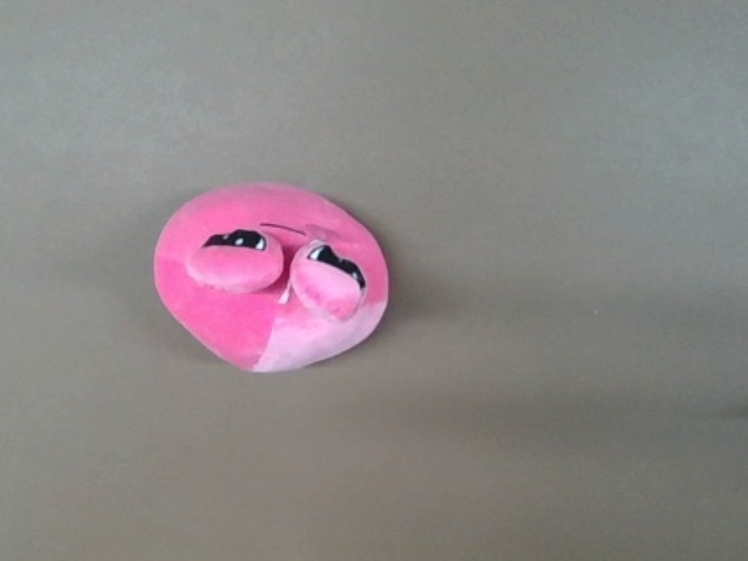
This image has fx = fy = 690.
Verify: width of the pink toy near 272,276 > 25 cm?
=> No.
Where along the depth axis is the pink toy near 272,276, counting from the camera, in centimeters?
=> 43.5
